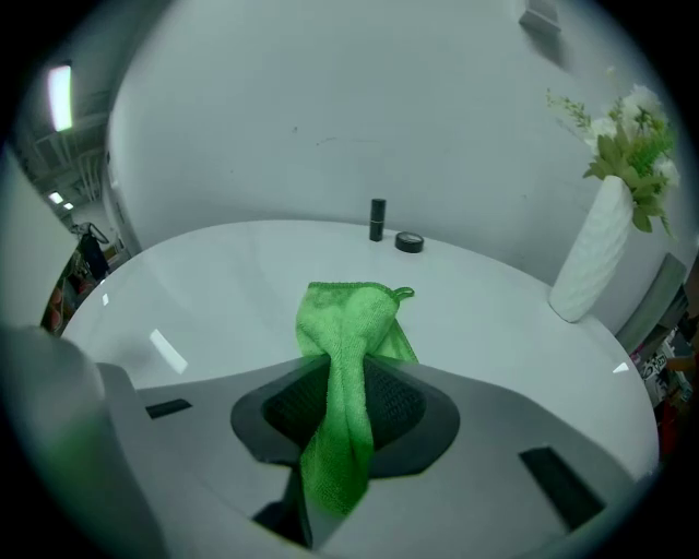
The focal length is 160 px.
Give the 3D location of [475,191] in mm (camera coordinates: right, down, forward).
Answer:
(250, -172, 261)

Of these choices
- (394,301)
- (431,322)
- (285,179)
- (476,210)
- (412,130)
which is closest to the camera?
(394,301)

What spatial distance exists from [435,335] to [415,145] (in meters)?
0.329

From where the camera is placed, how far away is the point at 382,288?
12.7 centimetres

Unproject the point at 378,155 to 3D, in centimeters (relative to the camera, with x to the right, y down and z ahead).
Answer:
(5.6, -24.4, 28.4)

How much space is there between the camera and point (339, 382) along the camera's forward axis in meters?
0.100

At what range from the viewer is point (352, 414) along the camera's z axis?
92 mm

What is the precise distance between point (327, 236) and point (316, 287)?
196mm

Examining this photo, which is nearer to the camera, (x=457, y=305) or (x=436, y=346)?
(x=436, y=346)

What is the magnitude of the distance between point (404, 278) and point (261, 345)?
185mm

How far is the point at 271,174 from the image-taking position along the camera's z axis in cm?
36.4

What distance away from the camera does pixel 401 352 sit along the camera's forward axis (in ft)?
0.402

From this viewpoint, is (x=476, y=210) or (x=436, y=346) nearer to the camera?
(x=436, y=346)

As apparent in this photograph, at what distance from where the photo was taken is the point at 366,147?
0.923ft

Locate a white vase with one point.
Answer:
[595,256]

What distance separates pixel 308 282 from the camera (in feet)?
0.684

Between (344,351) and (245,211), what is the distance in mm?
544

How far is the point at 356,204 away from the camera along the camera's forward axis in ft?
1.171
